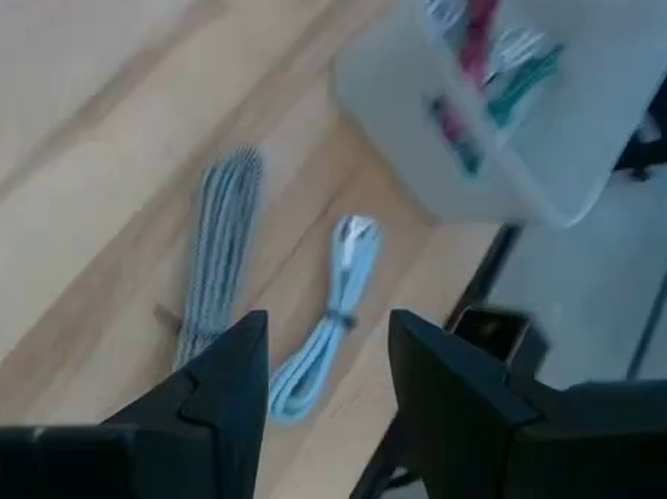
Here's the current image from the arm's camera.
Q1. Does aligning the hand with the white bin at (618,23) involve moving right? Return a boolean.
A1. true

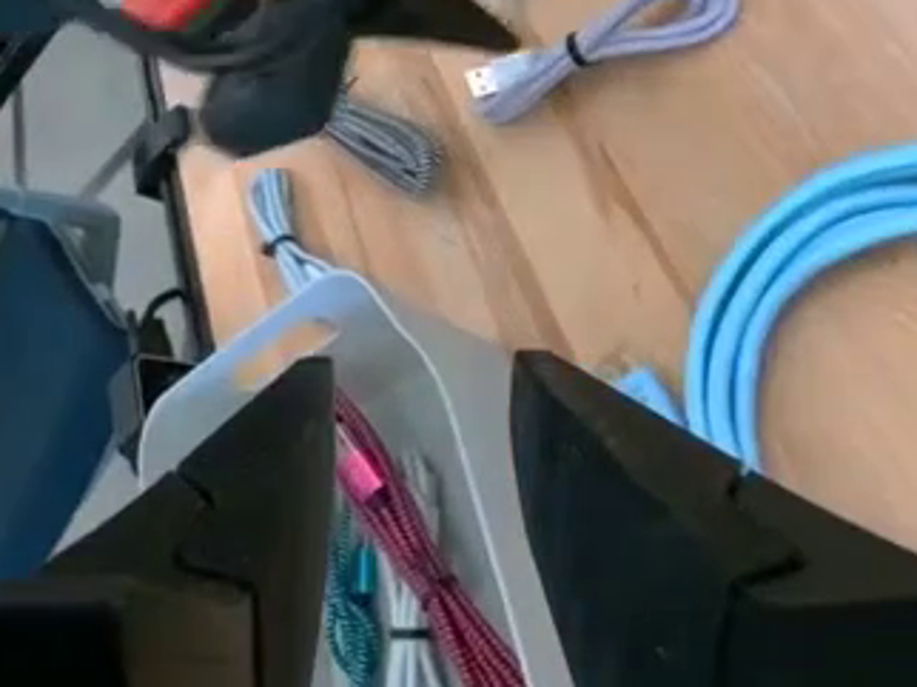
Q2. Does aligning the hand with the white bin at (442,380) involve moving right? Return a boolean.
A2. true

